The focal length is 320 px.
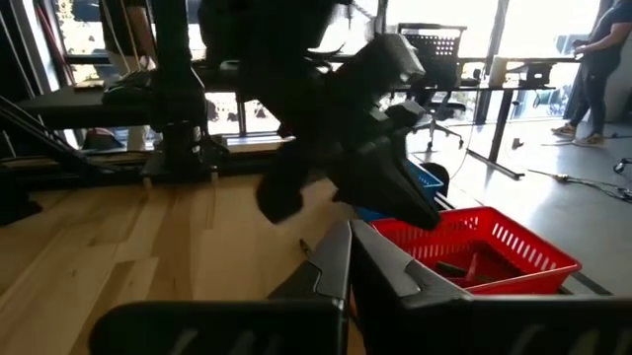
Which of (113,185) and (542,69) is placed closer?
(113,185)

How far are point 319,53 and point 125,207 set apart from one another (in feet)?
1.17

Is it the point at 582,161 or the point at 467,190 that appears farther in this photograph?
the point at 582,161

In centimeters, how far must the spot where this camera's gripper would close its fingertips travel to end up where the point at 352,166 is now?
12.7

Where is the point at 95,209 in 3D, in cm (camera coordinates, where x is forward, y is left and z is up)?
(44.2, 31.6, -4.5)

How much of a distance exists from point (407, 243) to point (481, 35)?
3.83 metres

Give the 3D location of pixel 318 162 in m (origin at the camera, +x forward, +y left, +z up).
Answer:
(0.239, 0.003, 0.011)

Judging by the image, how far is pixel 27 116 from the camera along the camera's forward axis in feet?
1.58

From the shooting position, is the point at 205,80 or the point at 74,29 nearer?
the point at 205,80

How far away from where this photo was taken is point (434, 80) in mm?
2193

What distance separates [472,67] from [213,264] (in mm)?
2602

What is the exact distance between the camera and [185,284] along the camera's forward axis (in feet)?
1.03

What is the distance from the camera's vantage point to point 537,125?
369.5 centimetres

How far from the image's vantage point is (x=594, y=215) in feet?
6.83

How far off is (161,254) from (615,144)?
4.59 metres

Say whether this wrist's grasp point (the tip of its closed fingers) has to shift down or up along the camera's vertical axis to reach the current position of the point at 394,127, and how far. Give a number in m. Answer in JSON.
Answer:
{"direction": "up", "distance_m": 0.058}

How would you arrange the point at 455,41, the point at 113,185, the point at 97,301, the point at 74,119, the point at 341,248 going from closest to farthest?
the point at 341,248 → the point at 97,301 → the point at 113,185 → the point at 74,119 → the point at 455,41

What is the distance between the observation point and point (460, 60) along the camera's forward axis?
2.17 m

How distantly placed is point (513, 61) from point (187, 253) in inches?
108.04

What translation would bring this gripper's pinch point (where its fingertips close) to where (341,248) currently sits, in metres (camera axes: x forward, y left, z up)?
(-0.028, 0.006, 0.000)

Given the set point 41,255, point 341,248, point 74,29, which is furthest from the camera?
point 74,29

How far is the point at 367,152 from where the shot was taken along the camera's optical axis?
22.8cm

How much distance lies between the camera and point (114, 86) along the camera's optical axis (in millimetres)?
834

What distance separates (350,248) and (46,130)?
1.989 ft

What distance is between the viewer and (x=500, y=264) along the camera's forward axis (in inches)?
12.96

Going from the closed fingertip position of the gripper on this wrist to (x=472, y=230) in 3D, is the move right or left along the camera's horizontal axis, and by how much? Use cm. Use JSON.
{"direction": "right", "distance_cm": 15.7}

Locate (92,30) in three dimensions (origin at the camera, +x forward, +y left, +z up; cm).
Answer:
(275.9, 200.4, 128.4)
